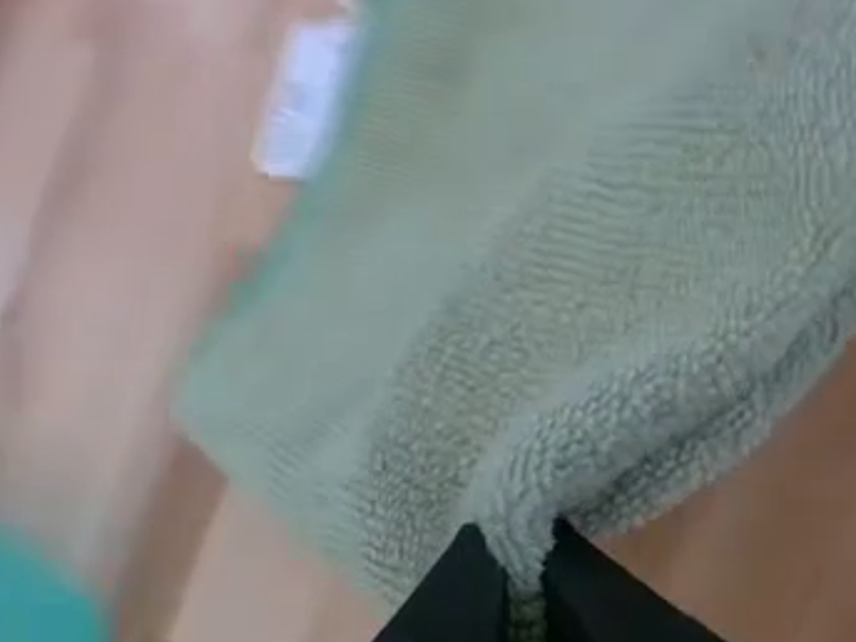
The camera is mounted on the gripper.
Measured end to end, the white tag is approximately 5 centimeters.
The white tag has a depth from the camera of 25 centimeters.
